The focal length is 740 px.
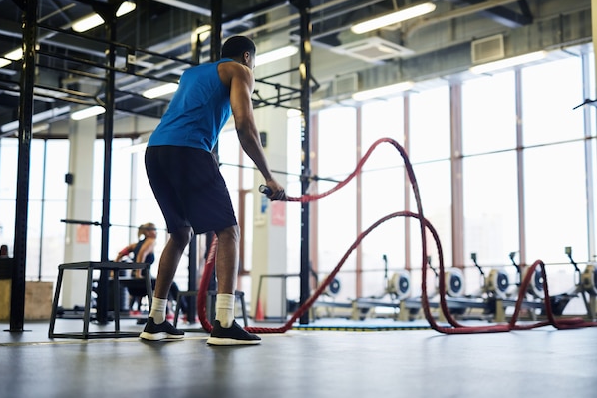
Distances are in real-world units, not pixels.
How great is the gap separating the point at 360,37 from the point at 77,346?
350 inches

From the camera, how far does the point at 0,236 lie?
49.3ft

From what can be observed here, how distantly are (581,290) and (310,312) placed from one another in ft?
12.7

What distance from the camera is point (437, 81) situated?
43.7 feet

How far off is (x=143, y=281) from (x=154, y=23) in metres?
5.38

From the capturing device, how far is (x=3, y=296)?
24.8 ft

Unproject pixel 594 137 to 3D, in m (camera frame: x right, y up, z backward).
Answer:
(4.79, 1.00, -11.98)

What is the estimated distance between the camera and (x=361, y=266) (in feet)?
50.8

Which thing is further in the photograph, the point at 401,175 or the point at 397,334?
the point at 401,175

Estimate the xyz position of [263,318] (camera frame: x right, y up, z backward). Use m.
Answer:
(-0.54, -1.84, -11.36)

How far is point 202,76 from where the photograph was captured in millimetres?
3573

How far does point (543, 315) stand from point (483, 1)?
4.82 metres

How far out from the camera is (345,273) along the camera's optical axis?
15798 millimetres

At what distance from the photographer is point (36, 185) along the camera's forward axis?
16.9 m

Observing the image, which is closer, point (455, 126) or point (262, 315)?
point (262, 315)

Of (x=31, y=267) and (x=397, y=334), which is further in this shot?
(x=31, y=267)

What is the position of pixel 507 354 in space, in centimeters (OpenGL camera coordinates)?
(82, -61, -291)

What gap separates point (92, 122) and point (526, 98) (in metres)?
9.15

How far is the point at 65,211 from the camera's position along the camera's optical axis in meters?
16.6

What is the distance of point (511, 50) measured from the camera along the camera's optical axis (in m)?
11.2

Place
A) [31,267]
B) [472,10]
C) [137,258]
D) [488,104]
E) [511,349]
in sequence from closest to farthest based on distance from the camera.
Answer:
[511,349] < [137,258] < [472,10] < [488,104] < [31,267]

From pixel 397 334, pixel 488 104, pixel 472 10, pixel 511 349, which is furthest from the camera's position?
pixel 488 104

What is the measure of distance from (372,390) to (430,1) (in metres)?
7.94
